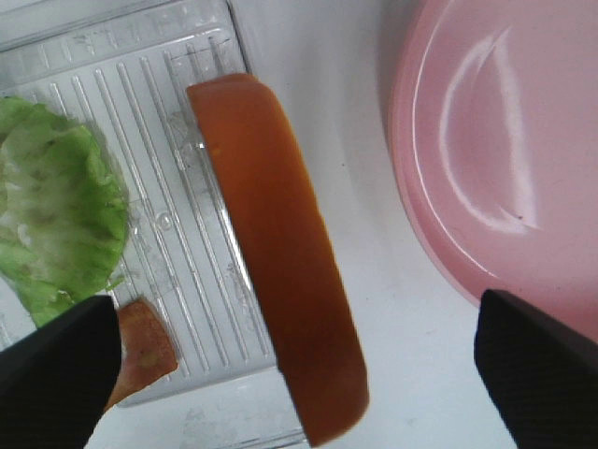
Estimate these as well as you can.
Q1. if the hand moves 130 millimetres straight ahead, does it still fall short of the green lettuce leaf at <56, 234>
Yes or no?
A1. No

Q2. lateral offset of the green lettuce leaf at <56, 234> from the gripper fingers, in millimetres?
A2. left by 111

